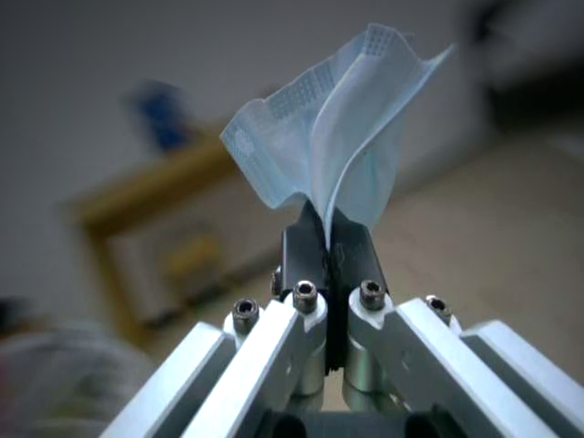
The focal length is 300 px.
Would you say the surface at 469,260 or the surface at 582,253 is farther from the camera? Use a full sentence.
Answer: Seen from the camera, of the surface at 469,260 and the surface at 582,253 the further one is the surface at 469,260.
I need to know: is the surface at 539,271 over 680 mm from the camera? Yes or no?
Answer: yes
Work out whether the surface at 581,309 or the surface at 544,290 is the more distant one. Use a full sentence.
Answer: For the surface at 581,309 versus the surface at 544,290, the deeper object is the surface at 544,290.
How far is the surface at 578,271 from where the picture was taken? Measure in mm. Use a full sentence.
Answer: The distance from the camera to the surface at 578,271 is 979 mm.
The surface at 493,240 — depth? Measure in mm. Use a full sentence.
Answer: From where the picture was taken, the surface at 493,240 is about 1420 mm away.
